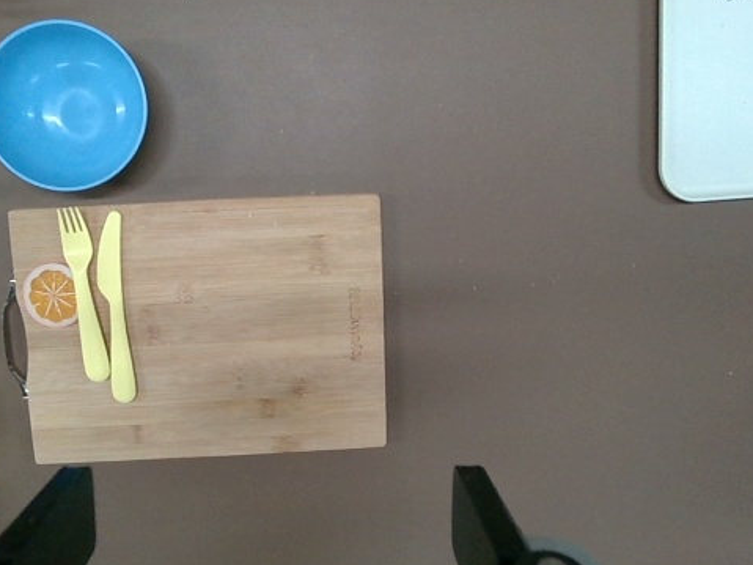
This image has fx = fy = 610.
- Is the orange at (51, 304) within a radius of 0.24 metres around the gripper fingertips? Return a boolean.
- false
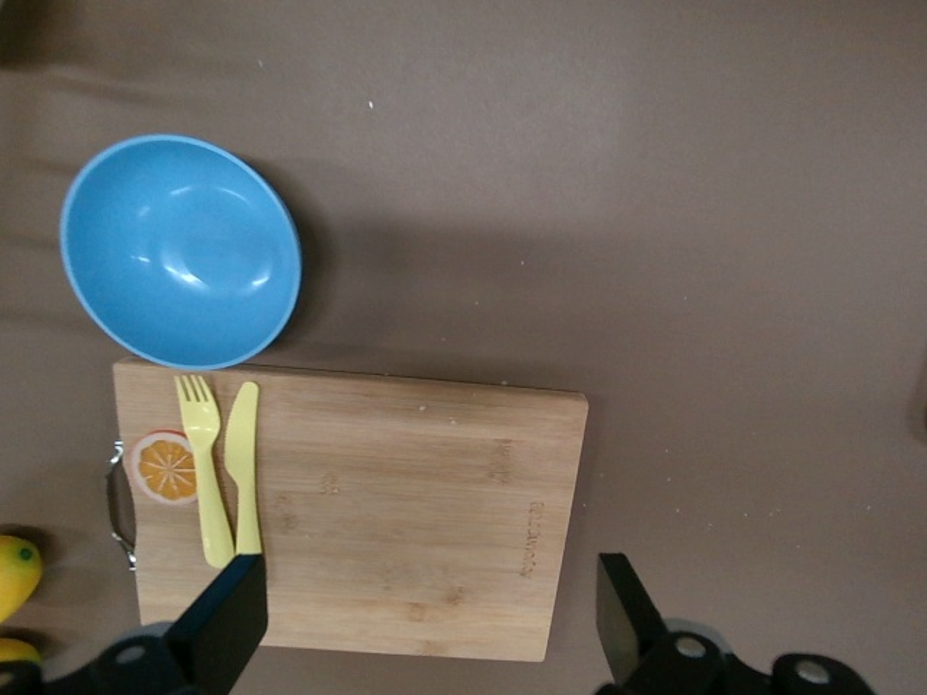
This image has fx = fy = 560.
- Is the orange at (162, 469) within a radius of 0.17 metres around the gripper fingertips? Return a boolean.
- false
